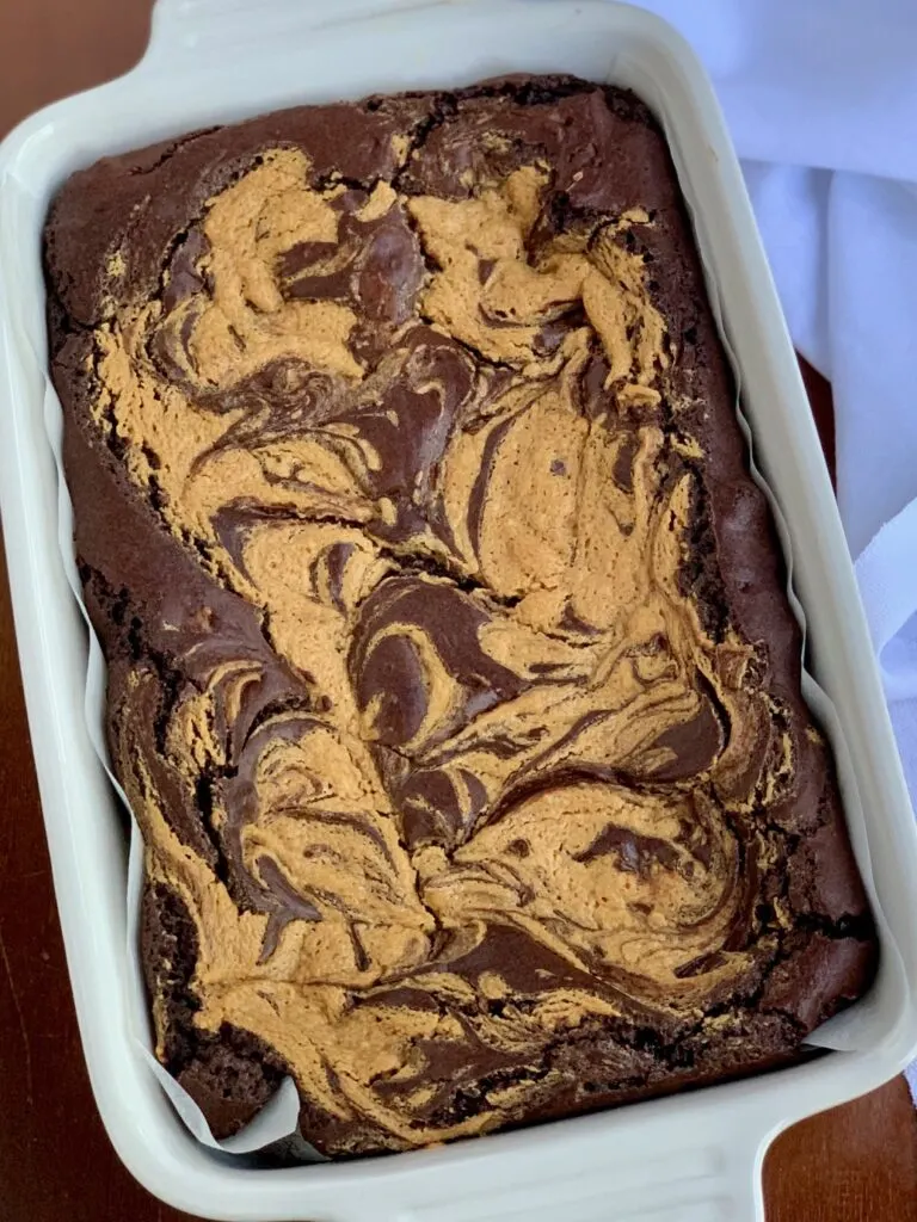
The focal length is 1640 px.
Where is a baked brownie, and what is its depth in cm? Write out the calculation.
Location: (442, 619)
Opposite edges: (317, 106), (559, 1111)
Size in the image = sqrt((559 - 317)^2 + (1111 - 106)^2) = 1034 px
Actual size ≈ 25.0 cm
Depth = focal length * actual size / size in the image = 1640 * 25.0 / 1034 = 39.7 cm
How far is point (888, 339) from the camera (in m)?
0.450
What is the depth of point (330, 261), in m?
0.408
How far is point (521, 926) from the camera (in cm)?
39.0
